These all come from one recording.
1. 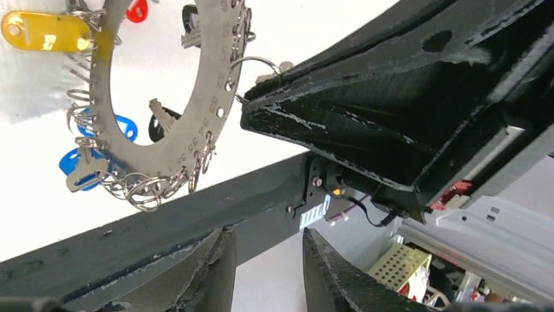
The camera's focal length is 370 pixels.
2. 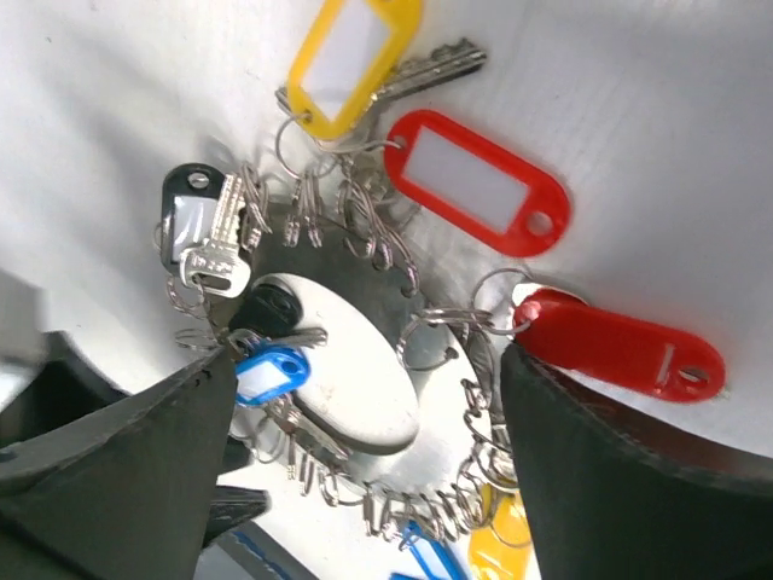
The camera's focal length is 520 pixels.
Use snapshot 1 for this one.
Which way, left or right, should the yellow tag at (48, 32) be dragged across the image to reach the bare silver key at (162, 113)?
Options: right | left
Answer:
right
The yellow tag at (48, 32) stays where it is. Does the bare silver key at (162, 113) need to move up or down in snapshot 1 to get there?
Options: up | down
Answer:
up
